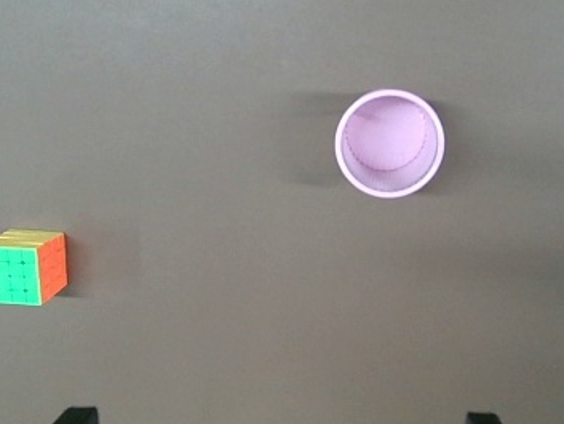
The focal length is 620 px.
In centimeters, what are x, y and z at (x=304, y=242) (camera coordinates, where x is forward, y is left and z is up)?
(63.5, -2.4, -3.1)

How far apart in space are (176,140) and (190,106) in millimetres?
37

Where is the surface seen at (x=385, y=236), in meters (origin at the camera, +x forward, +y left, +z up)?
(0.622, -0.106, -0.024)

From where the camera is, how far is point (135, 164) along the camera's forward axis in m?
0.64

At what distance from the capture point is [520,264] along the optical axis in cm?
61.0

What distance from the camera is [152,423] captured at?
70.8 cm

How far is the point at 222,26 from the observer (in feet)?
1.95

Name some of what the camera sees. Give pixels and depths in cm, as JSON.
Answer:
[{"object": "colourful cube", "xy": [23, 269], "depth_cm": 62.3}, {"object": "pink cup", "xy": [392, 143], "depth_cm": 59.1}]

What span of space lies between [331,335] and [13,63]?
42.4 centimetres

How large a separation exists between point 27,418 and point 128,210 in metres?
0.28

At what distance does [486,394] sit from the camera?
647 millimetres

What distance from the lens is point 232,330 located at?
66.8cm

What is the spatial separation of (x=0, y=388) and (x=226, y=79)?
439 millimetres

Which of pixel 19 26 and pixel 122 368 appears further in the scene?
pixel 122 368

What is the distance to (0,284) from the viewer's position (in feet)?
2.07

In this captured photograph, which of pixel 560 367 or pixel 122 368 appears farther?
pixel 122 368

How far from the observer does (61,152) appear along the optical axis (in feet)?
2.12

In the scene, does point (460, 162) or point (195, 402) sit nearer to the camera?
point (460, 162)
